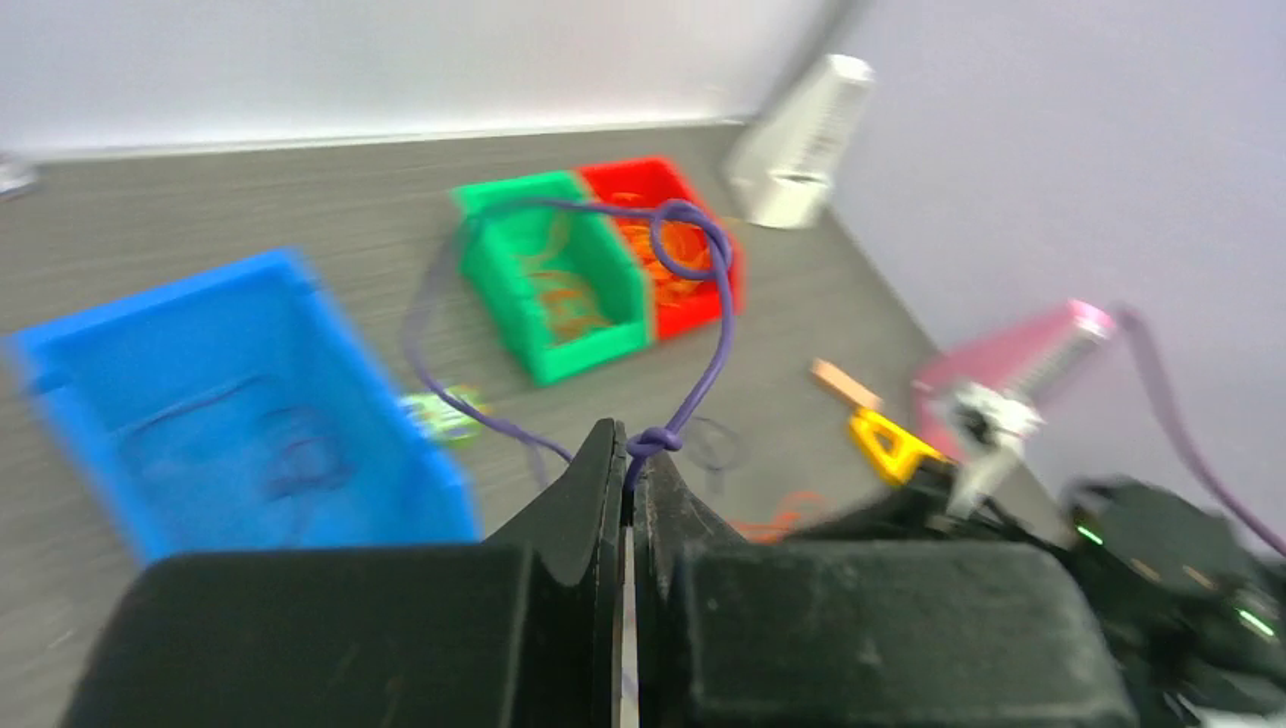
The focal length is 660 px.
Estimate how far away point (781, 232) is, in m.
0.84
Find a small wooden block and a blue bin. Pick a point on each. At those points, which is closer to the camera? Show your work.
Small wooden block: pixel (828, 372), depth ≈ 71.0 cm
Blue bin: pixel (207, 387), depth ≈ 46.5 cm
Depths: 46.5 < 71.0
Closer to the camera: blue bin
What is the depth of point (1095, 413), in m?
0.75
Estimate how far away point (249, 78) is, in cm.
57.4
